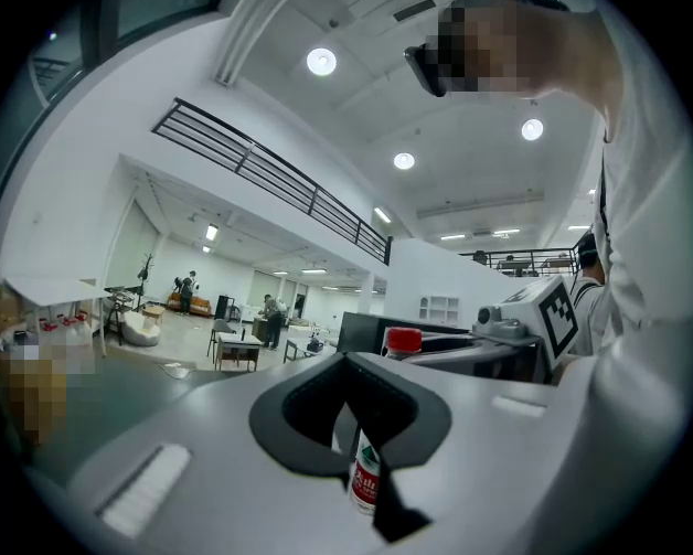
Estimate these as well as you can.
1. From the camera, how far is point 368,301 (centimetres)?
431.5 cm
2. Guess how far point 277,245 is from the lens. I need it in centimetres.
394.0 cm
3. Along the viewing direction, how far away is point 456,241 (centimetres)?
745.5 cm
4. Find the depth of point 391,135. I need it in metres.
3.612 m
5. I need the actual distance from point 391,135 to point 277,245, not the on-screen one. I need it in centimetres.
430.1 cm
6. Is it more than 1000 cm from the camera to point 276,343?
no
